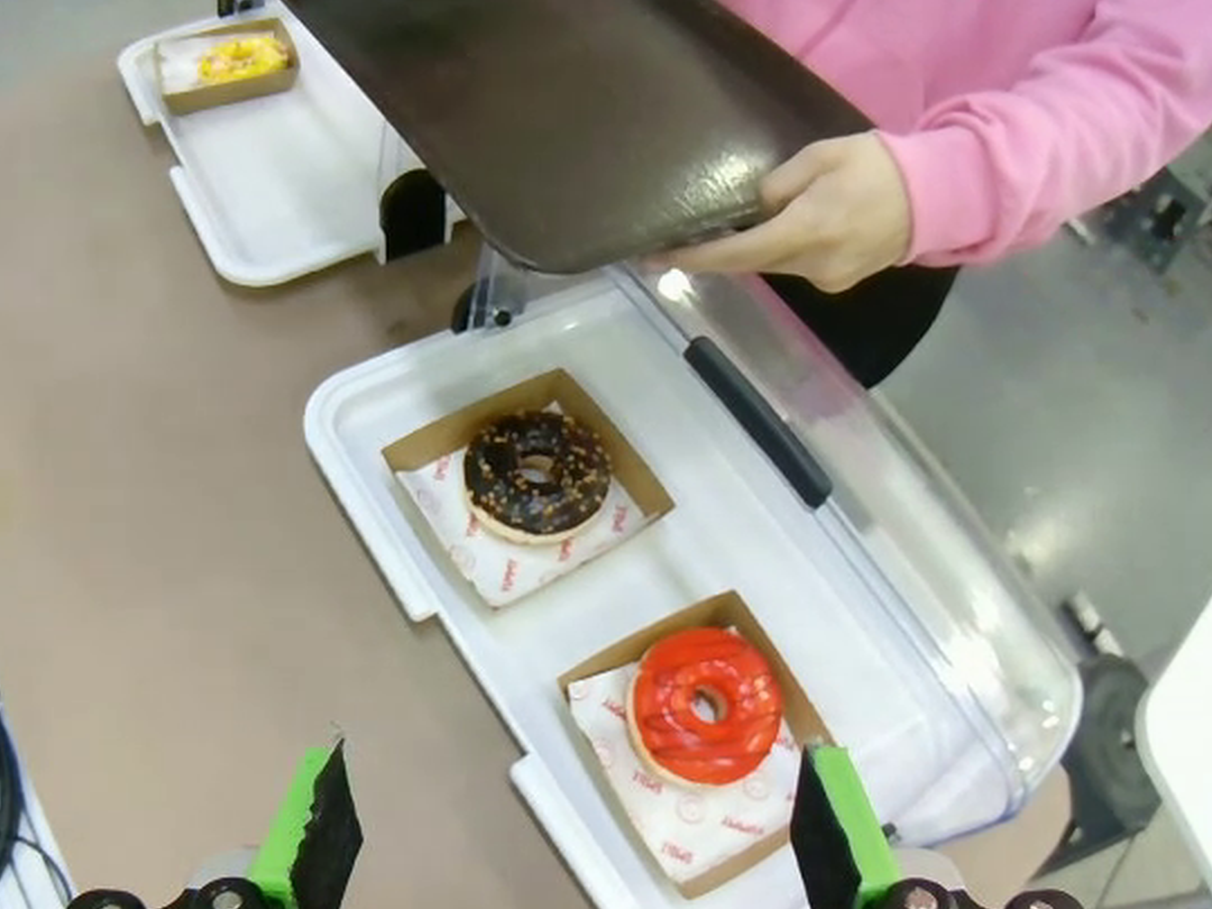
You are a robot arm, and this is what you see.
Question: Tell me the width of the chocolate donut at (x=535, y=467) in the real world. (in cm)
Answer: 9.0 cm

